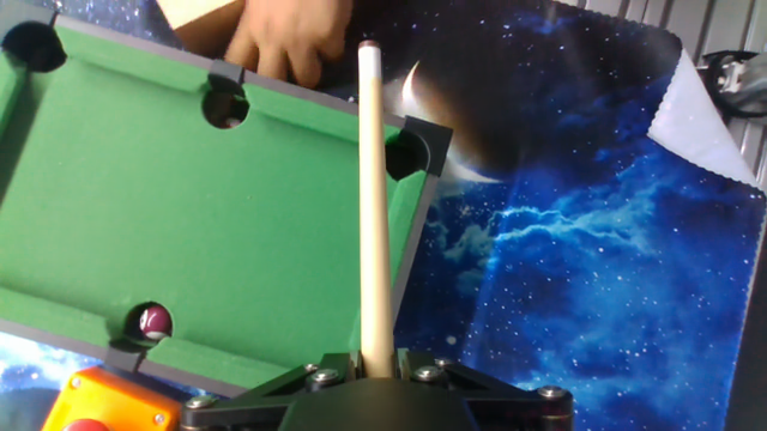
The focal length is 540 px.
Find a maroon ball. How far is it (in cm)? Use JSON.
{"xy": [156, 323], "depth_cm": 39.4}
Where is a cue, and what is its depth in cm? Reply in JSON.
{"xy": [376, 327], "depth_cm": 16.4}
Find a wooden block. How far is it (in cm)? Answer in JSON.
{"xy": [204, 19], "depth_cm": 42.7}
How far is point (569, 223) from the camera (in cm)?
47.4
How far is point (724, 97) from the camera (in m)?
0.490
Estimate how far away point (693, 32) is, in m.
0.507
